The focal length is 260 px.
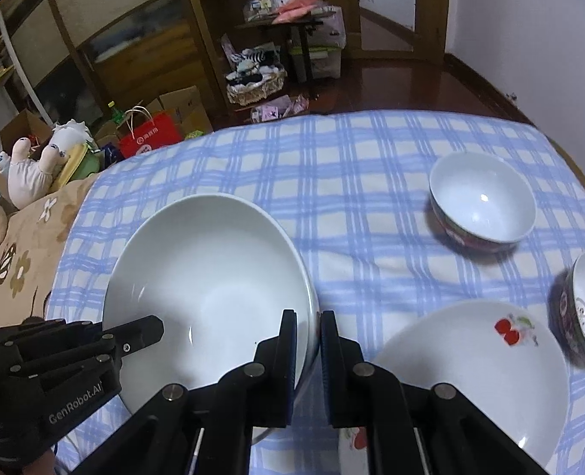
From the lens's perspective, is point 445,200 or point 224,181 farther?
point 224,181

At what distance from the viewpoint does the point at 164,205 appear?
1.063ft

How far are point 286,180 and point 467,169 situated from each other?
20.3 centimetres

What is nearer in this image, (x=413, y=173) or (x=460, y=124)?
(x=413, y=173)

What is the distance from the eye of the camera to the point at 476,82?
46.71 inches

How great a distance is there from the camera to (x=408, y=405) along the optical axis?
0.200 feet

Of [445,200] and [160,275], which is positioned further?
[445,200]

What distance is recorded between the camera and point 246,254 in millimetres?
160

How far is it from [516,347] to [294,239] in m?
0.224

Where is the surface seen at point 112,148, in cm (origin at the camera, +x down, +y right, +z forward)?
(-36.6, -72.6, 84.0)

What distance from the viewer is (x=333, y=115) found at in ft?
1.172

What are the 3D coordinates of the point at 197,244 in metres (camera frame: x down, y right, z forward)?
(0.004, -0.062, 0.166)

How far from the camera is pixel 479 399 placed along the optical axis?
0.442 feet

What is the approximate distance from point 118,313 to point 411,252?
237 mm

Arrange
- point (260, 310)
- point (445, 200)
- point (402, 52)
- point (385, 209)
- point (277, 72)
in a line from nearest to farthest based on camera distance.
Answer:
point (260, 310)
point (445, 200)
point (385, 209)
point (277, 72)
point (402, 52)

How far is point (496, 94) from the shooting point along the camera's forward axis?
3.415 feet

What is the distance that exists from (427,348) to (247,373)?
139mm

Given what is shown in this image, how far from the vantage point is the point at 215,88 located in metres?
1.144

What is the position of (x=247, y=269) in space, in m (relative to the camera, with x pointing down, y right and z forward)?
(0.020, -0.029, 0.165)

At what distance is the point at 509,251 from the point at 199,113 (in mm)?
1218

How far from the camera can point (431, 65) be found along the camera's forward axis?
4.741 feet

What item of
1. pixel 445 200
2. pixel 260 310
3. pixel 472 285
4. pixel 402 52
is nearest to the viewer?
pixel 260 310
